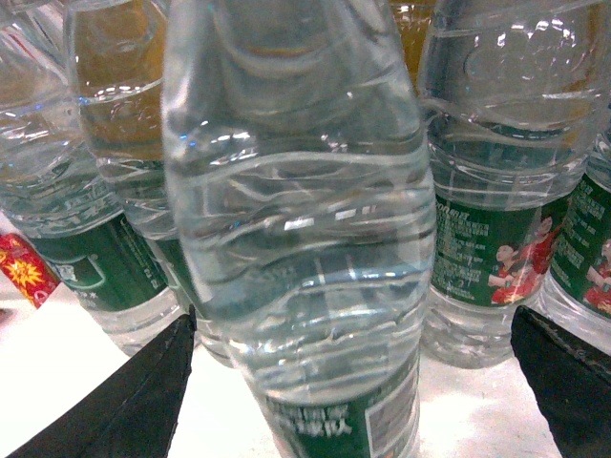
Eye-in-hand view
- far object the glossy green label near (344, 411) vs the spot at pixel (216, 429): the spot at pixel (216, 429)
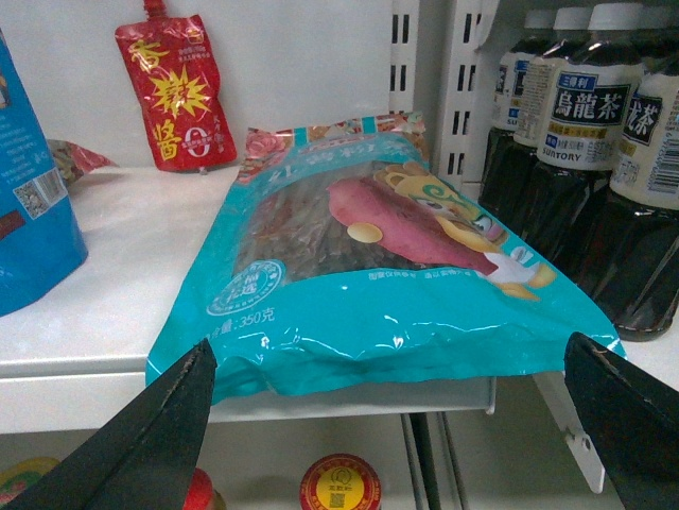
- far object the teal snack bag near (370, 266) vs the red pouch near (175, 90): the red pouch
